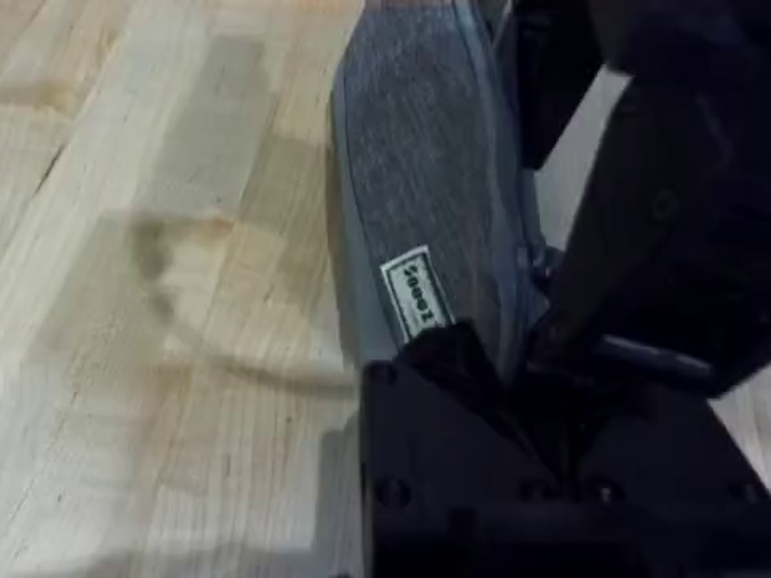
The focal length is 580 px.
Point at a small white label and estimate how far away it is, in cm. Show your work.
Location: (413, 296)
Edges: (391, 301), (439, 284)
Size in pixels = sqrt((439 - 391)^2 + (301 - 284)^2) = 51 px
Real size: about 1.9 cm
Distance = focal length * real size / size in pixels = 580 * 1.9 / 51 = 21.6 cm
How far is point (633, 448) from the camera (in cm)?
12.8
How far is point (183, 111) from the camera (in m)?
0.30
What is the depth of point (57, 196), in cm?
26.9
